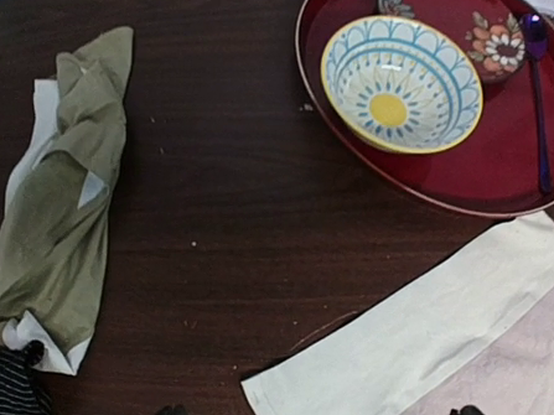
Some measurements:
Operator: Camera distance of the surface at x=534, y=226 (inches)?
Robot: ~12.1 in
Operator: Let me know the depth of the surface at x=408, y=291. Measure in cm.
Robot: ~28.7 cm
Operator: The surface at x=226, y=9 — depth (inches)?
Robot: ~14.8 in
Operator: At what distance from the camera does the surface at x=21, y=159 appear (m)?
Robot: ~0.314 m
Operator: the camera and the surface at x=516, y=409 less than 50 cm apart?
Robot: Yes
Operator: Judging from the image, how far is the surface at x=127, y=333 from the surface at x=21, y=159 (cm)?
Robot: ~17.8 cm
